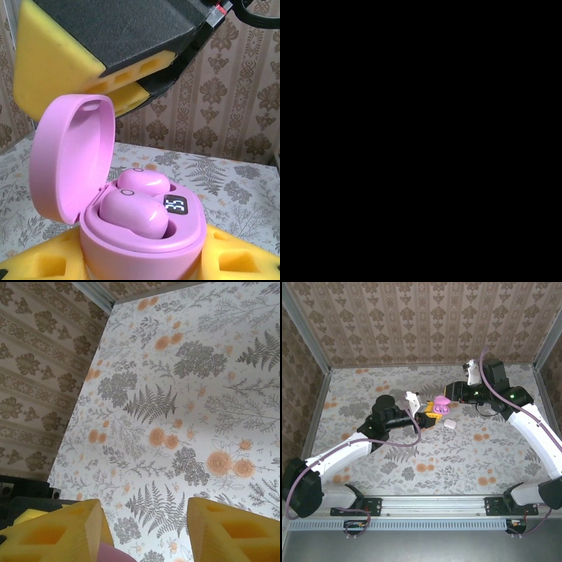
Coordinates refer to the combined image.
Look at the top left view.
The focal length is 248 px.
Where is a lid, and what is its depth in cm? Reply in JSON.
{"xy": [72, 162], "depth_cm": 8.8}
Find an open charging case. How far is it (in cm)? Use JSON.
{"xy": [147, 248], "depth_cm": 6.0}
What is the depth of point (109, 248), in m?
0.061
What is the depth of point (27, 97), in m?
0.092
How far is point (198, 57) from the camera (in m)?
0.602
